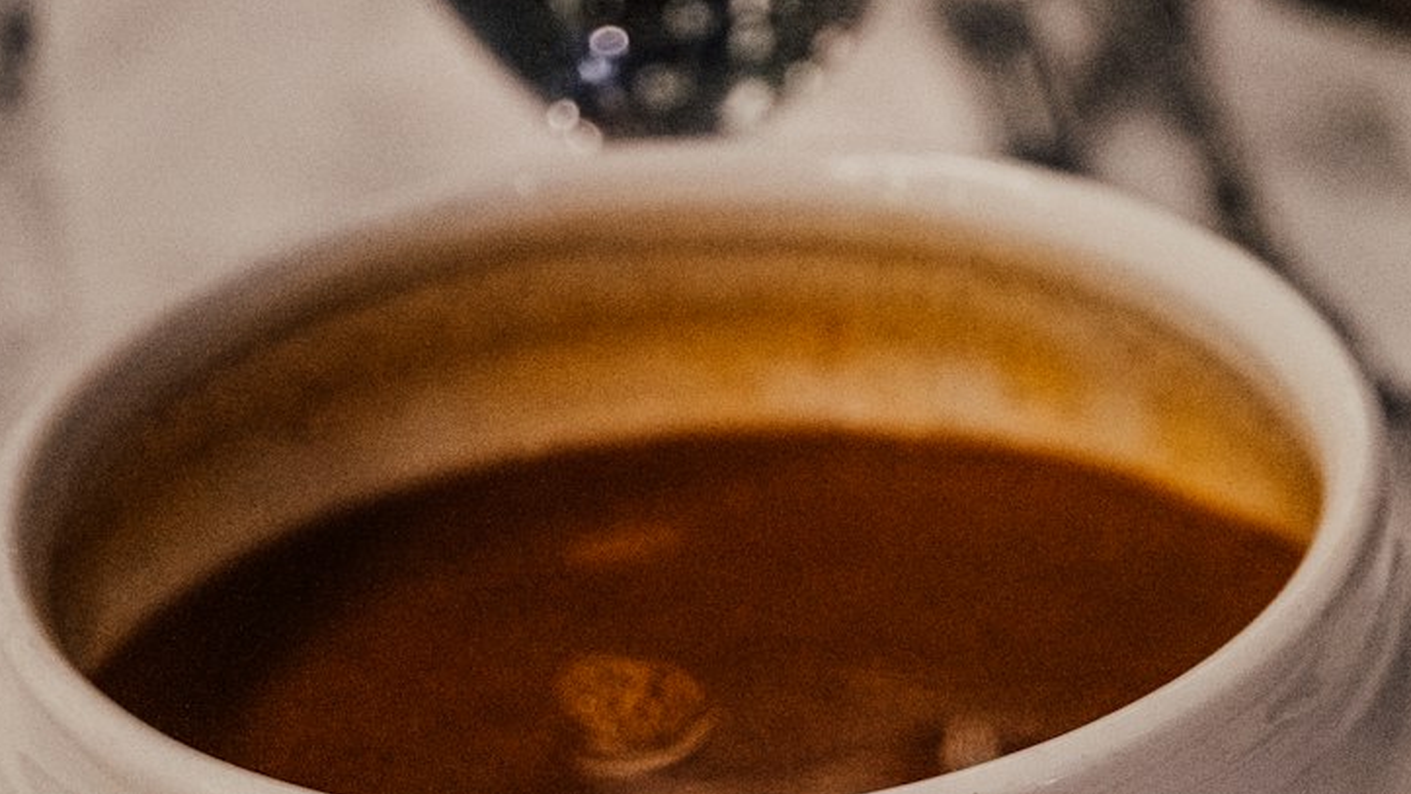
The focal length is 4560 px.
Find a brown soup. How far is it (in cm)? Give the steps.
Pixel: (701, 623)
Edges: (94, 675), (1289, 570)
Size in pixels = √((1289 − 94)² + (675 − 570)²) = 1200 px
Actual size ≈ 11.5 cm
Distance = focal length × actual size / size in pixels = 4560 × 11.5 / 1200 = 43.7 cm
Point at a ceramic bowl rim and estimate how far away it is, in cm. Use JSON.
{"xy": [715, 190], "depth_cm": 46.7}
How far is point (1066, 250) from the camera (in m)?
0.456
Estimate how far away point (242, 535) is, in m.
0.457
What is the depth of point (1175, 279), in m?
0.444
